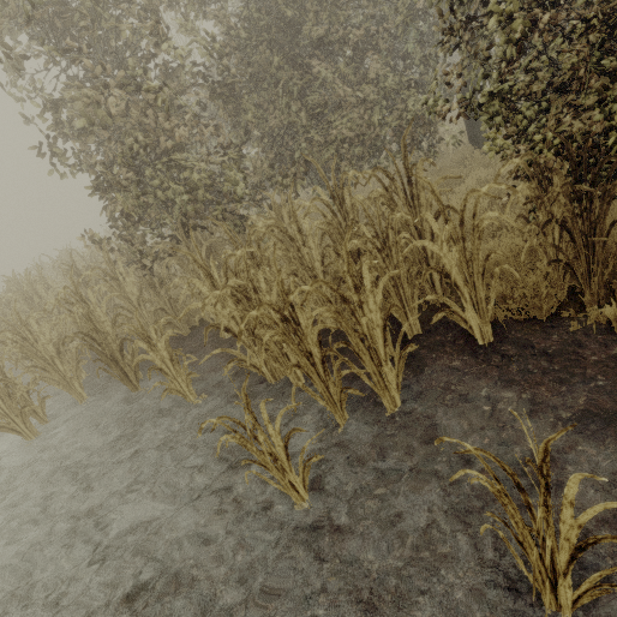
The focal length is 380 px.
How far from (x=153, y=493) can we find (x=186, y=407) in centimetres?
129

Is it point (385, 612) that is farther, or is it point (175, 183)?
point (175, 183)

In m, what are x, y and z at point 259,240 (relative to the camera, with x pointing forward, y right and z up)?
(4.48, -0.55, 0.78)

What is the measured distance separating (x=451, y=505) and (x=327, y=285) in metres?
1.72

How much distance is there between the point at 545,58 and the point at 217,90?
618cm

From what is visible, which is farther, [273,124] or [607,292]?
[273,124]

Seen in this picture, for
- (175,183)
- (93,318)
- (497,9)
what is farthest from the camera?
(175,183)

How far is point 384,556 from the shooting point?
2.38 meters

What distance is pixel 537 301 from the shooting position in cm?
353

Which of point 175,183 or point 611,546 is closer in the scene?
point 611,546

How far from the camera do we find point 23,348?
5.93m

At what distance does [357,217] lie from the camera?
14.9 feet

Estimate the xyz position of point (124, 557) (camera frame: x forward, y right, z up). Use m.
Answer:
(3.27, -1.53, -2.09)

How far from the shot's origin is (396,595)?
216 centimetres

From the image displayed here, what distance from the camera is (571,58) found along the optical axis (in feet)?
9.44

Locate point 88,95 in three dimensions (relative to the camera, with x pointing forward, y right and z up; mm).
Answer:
(5321, -2919, 2832)

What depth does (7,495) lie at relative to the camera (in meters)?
4.94

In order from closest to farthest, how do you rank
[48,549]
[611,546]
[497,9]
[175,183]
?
[611,546]
[497,9]
[48,549]
[175,183]

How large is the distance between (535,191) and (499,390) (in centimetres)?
177

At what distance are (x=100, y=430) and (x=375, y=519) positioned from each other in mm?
4340

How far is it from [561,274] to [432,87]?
223 centimetres

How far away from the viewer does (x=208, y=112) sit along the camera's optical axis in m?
11.5

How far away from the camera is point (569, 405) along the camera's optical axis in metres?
2.72
